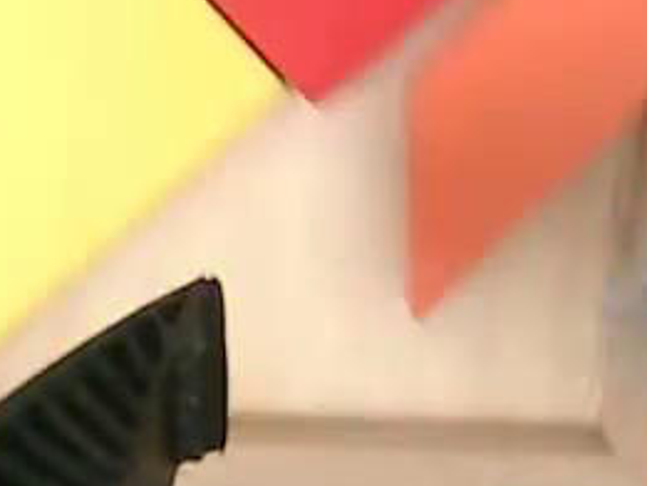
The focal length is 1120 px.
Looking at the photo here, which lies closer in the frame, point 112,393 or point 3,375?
point 112,393

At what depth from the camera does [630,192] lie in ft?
0.560

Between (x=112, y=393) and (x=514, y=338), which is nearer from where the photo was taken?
(x=112, y=393)

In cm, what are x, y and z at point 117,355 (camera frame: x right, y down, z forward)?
(-2.0, 1.1, 11.3)

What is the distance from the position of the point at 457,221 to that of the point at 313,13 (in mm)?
37

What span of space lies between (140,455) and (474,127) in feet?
0.256

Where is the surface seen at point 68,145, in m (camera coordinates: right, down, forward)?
(-0.037, -0.014, 0.162)

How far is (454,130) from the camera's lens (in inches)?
6.39

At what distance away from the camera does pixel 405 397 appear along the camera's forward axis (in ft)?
0.587

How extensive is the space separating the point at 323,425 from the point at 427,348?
2.0 cm

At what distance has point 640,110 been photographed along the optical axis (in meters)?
0.165

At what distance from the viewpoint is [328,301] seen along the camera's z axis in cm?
17.4

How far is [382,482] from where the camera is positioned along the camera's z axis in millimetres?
179

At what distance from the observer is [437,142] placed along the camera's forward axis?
0.534 feet

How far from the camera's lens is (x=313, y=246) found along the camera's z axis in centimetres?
17.1

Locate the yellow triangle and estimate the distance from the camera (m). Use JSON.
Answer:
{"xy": [50, 92], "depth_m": 0.159}

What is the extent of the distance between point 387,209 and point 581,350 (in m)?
0.037
